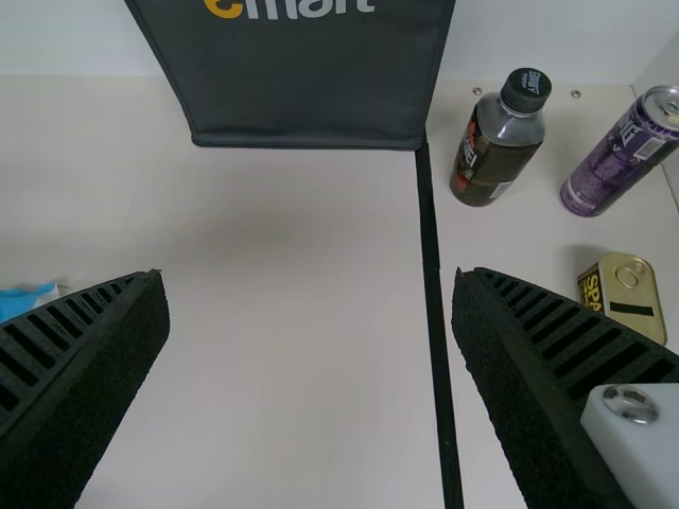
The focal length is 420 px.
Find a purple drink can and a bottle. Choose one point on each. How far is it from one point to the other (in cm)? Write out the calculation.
Purple drink can: at (642, 138), depth ≈ 38.6 cm
Bottle: at (503, 137), depth ≈ 39.7 cm
Difference across the image ≈ 12.6 cm
Depth difference = 39.7 − 38.6 = 1.1 cm
Total distance = √(difference across the image² + depth difference²) = √(12.6² + 1.1²) = 12.6 cm
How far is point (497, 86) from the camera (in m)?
0.597
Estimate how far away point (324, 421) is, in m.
0.406
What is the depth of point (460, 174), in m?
0.476
